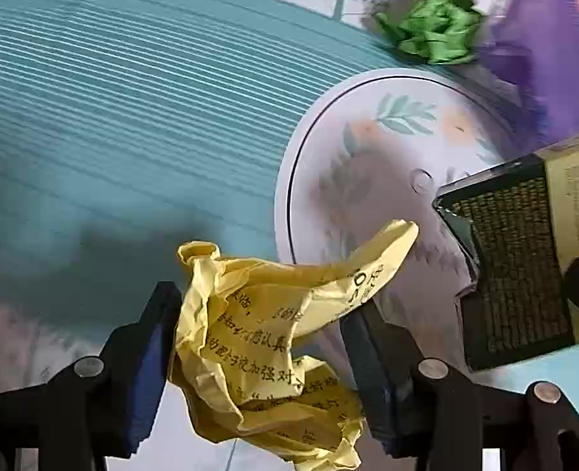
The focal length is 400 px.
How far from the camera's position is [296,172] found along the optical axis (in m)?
0.20

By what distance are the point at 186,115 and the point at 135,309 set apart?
0.10 meters

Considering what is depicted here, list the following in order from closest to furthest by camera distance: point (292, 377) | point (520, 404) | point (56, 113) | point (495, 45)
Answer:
1. point (520, 404)
2. point (292, 377)
3. point (56, 113)
4. point (495, 45)

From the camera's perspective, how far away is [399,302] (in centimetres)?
20.2

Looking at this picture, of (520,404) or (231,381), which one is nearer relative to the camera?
(520,404)

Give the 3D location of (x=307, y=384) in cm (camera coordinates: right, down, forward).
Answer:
(0.5, 4.2, 10.6)

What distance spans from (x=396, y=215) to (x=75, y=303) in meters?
0.17

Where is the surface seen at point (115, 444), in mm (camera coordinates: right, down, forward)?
(-32, 41, 64)

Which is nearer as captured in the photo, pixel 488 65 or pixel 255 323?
pixel 255 323

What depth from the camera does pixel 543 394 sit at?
0.225 feet

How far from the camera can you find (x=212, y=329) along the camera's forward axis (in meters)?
0.10

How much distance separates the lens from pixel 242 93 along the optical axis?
0.20 m

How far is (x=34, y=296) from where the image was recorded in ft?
0.52

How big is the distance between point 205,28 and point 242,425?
20.8 centimetres

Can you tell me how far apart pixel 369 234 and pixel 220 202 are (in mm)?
78

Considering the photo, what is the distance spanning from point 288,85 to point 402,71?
0.08m

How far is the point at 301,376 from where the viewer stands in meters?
0.10

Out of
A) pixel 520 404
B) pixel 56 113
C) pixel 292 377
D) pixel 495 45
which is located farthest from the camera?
pixel 495 45

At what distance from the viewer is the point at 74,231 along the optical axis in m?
0.17

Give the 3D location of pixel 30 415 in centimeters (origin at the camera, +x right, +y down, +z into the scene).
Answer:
(-5.2, 3.9, 6.4)

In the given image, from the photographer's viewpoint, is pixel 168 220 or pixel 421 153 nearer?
pixel 168 220

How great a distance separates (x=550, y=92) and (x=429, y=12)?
93mm

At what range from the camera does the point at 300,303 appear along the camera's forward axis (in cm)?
9.3
